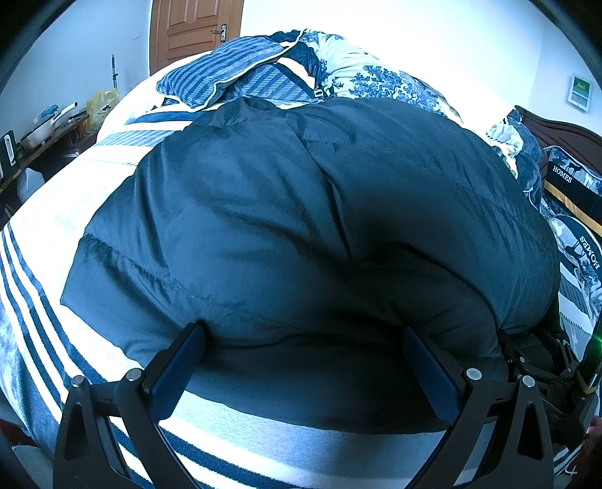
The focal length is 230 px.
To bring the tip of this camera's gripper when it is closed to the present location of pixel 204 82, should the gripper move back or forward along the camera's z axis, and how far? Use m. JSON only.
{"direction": "forward", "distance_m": 0.353}

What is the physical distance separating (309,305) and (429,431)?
0.103 meters

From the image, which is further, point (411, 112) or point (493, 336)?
point (411, 112)

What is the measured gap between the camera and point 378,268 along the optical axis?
10.5 cm

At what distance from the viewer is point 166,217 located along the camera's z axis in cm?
11.1

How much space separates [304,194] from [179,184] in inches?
2.98

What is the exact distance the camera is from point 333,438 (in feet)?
0.326

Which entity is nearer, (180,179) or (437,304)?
(437,304)

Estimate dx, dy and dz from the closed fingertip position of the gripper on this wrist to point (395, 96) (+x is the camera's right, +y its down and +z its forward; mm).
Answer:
(284, -530, 402)

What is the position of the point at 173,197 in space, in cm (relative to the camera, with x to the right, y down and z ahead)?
(-7.5, -3.5, 11.5)

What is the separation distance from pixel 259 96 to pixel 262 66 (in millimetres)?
112

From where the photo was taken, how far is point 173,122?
1.473ft

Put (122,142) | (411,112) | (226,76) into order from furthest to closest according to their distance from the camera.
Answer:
(226,76) → (122,142) → (411,112)

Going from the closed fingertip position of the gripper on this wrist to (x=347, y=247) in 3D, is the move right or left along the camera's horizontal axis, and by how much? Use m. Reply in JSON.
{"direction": "right", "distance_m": 0.022}

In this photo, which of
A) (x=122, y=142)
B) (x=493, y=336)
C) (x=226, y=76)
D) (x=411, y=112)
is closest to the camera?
(x=493, y=336)

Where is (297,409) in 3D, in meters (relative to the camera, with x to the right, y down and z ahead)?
(-0.003, 0.069, 0.089)

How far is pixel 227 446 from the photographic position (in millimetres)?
100

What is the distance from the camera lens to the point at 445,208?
10.8 cm

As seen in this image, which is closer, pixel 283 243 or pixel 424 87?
pixel 283 243

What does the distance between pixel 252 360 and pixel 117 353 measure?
0.379 feet

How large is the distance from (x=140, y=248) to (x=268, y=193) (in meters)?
0.080

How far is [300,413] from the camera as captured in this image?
89mm

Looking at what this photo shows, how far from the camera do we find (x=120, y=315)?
0.098 metres

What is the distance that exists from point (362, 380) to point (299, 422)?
38mm

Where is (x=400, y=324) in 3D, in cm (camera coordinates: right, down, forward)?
(4.6, 3.1, 9.8)

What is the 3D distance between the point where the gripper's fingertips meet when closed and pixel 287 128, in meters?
0.120

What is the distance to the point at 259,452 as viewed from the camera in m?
0.100
